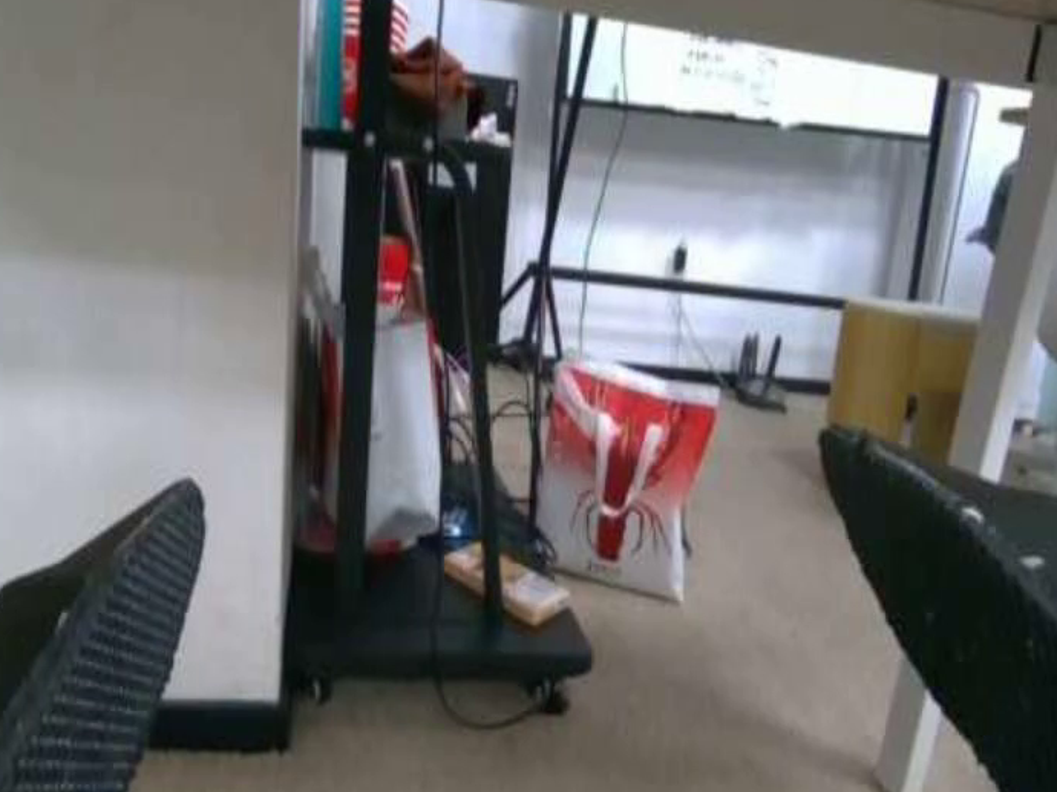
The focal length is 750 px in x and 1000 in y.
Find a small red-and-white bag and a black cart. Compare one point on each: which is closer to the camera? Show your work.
Small red-and-white bag: pixel (622, 498), depth ≈ 132.7 cm
Black cart: pixel (481, 466), depth ≈ 99.9 cm
Compare the depths: 99.9 < 132.7
Closer to the camera: black cart
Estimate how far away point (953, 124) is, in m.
2.906
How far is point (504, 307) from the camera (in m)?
2.968
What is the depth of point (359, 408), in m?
0.955
